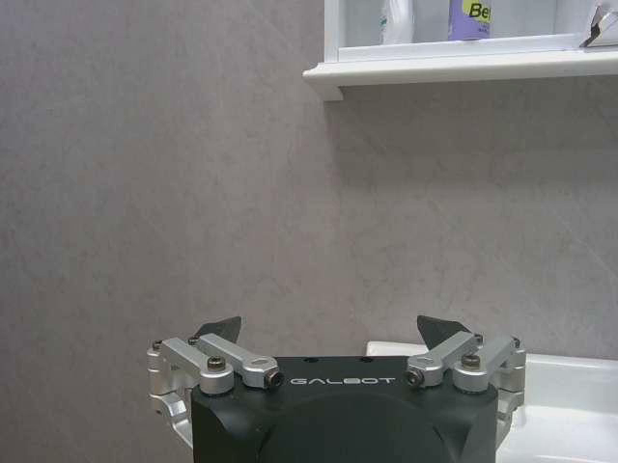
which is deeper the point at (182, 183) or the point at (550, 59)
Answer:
It would be the point at (182, 183).
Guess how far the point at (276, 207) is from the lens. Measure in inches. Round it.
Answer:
Somewhere near 23 inches.
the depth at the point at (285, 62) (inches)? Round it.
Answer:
22 inches.
